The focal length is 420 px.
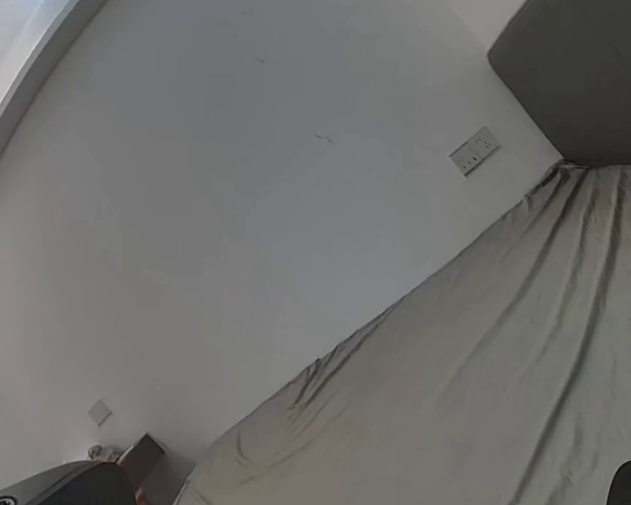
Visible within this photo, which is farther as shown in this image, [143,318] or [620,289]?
[143,318]

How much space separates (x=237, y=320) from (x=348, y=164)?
2.524 feet

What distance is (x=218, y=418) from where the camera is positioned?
5.906 feet

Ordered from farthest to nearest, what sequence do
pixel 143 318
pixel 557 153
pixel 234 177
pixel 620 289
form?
pixel 143 318
pixel 234 177
pixel 557 153
pixel 620 289

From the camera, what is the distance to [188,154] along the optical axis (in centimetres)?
159.6

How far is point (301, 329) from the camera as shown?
5.366ft

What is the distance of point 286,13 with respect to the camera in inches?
56.09

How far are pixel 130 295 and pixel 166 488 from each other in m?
1.11

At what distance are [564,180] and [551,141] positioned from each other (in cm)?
18.2

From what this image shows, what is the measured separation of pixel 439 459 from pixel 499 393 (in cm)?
14.4

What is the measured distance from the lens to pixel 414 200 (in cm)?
145.9

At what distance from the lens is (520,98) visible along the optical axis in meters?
1.24

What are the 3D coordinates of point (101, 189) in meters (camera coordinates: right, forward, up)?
(-0.966, 1.706, 0.280)

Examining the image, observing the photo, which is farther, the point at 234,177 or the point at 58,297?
the point at 58,297

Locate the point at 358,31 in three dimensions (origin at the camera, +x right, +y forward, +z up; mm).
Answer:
(136, 1386, 816)

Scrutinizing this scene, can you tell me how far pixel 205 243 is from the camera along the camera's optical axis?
1648 mm

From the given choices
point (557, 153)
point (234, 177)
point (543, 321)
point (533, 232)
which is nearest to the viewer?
point (543, 321)

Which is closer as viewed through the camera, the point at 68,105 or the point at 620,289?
the point at 620,289

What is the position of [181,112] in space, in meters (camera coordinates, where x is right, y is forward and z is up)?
(-0.551, 1.572, 0.560)

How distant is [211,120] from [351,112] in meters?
0.55

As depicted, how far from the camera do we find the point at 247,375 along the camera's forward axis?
1.72m

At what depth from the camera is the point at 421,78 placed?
1.37m

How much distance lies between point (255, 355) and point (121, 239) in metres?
0.78
